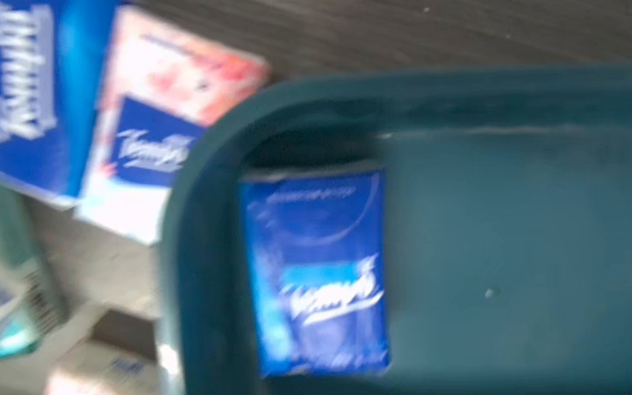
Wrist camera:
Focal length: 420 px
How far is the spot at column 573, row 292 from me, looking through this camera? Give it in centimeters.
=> 17.8 centimeters.
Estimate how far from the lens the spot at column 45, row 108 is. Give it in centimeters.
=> 14.7 centimeters.
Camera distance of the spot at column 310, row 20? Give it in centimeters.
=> 16.5 centimeters.
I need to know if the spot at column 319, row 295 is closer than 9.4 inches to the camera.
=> Yep.
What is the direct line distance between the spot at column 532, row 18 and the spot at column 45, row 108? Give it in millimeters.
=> 181 millimeters.
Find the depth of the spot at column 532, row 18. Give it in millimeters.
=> 162 millimeters.
